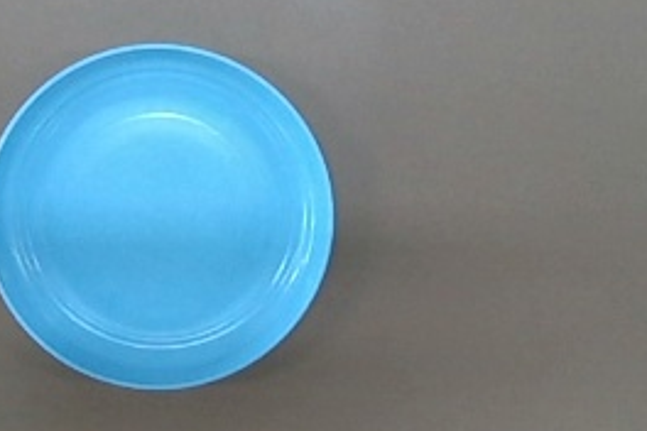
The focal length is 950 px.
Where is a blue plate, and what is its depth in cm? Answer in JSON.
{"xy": [158, 219], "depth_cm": 54.9}
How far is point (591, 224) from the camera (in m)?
0.564
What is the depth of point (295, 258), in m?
0.546
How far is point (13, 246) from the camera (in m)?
0.538
